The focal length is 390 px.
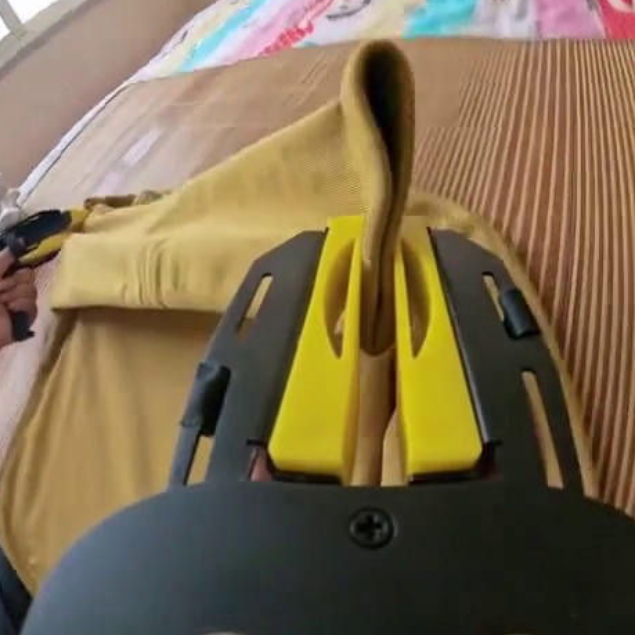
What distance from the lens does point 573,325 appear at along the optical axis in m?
0.266

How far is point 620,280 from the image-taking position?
10.30 inches

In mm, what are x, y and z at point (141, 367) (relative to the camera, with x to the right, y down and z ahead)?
(-188, 58, 404)

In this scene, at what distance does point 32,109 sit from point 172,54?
0.805 m

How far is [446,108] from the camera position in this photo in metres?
0.434

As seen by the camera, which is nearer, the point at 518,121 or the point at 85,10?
the point at 518,121

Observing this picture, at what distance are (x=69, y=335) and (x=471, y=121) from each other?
59.3 centimetres

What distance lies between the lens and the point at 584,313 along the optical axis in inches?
10.44

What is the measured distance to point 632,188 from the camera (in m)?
0.286

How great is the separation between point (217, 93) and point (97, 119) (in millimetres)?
541

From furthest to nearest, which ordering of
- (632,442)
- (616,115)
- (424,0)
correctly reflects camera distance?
(424,0), (616,115), (632,442)

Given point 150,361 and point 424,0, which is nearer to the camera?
point 150,361

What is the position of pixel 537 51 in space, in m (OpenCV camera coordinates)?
(0.331, -0.392, 0.432)

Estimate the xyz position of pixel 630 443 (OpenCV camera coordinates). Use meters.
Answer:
(0.210, 0.100, 0.213)

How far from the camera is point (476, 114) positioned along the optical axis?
0.413 m

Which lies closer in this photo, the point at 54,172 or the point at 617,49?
the point at 617,49

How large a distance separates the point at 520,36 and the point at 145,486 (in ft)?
2.618

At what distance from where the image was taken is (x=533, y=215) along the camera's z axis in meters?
0.323

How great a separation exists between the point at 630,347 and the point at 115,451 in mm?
474

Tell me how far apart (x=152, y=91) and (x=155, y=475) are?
980 millimetres

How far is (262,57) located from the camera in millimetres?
741

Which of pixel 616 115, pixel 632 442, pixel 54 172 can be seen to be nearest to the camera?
pixel 632 442

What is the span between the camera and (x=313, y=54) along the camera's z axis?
651 mm
